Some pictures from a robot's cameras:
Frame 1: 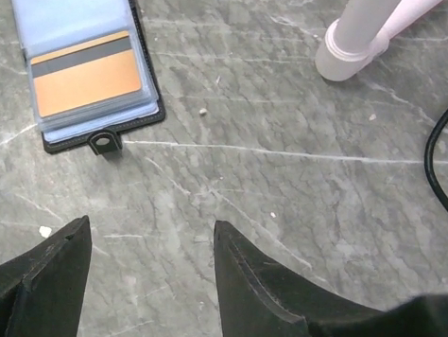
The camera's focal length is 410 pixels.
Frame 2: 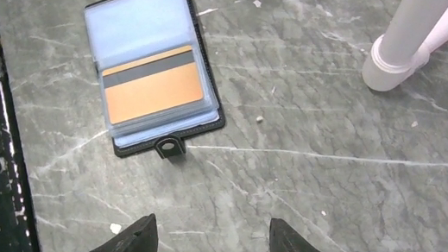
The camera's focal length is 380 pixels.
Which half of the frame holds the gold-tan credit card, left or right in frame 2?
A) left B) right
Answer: A
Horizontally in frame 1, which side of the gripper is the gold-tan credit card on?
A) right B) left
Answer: B
